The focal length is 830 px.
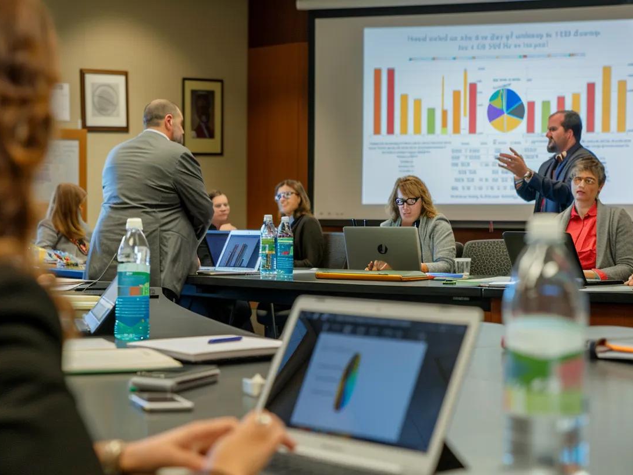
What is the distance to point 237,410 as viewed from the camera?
1.27m

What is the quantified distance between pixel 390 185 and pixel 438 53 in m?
1.07

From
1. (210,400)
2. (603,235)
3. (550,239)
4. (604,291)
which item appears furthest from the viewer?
(603,235)

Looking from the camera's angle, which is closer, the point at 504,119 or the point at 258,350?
the point at 258,350

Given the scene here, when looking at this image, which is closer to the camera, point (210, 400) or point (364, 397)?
point (364, 397)

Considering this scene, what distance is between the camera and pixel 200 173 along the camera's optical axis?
424 cm

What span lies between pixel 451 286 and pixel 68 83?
4350 mm

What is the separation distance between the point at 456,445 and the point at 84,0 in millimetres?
6247

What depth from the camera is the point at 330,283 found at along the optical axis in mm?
3573

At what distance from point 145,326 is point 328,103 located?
191 inches

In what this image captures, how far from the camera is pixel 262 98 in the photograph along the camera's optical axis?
23.1ft

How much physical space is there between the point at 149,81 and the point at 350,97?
1.65m

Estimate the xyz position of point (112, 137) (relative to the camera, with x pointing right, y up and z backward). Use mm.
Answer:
(-1648, 807, -6688)

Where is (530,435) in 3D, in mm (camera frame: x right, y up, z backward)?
(213, -197, -829)

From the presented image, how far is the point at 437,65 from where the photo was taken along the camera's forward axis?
20.8 ft

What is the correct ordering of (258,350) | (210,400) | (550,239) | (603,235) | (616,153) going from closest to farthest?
1. (550,239)
2. (210,400)
3. (258,350)
4. (603,235)
5. (616,153)

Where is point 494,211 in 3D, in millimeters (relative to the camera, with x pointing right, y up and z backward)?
(1339, 199, -6254)

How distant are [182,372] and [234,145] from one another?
5.73 meters

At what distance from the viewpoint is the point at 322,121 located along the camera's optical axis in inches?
261

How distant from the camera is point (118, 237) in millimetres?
4104

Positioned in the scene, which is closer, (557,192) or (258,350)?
(258,350)

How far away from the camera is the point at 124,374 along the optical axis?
156 cm

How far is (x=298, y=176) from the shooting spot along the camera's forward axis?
22.5ft
